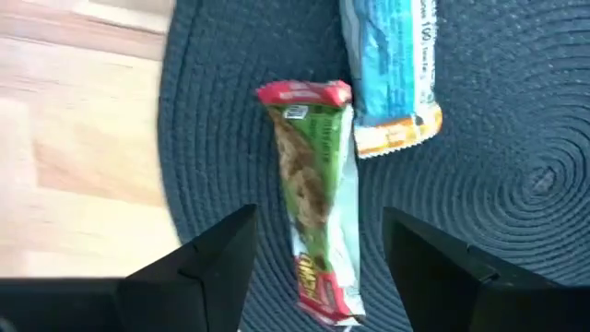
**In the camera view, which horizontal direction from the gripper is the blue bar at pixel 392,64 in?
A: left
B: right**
B

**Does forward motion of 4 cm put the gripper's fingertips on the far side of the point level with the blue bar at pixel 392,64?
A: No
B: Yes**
B

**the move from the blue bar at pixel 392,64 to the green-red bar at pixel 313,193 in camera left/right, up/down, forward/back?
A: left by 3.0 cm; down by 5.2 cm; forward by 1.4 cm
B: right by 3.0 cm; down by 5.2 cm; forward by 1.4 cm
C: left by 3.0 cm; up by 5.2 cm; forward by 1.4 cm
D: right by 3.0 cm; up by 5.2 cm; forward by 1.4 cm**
A

